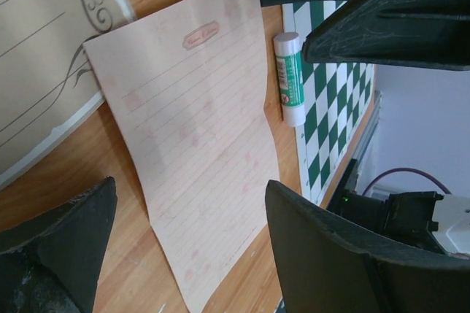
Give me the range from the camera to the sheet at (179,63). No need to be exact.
7 inches
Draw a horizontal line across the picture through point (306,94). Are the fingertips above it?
no
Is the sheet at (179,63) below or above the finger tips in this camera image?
above
